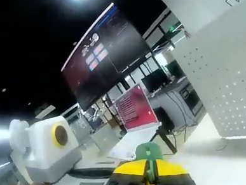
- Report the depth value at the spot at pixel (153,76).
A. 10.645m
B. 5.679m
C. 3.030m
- C
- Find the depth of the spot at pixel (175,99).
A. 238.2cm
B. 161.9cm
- A
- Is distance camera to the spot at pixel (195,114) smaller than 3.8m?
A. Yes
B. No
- A
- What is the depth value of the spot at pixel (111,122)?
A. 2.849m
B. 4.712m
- B
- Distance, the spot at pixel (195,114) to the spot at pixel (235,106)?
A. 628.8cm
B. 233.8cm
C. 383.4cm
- B
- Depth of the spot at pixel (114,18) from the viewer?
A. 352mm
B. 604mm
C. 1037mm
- B
